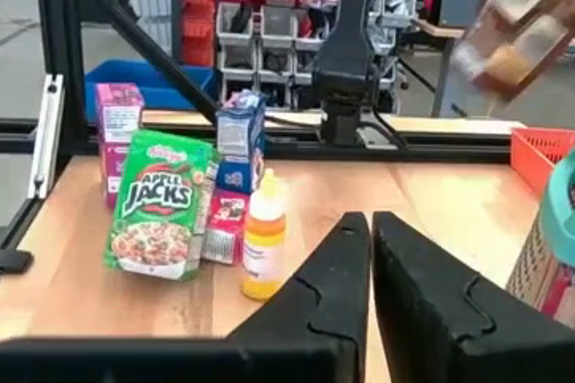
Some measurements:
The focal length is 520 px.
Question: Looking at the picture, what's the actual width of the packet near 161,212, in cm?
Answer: ~7.7 cm

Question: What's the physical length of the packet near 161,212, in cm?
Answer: ~11.8 cm

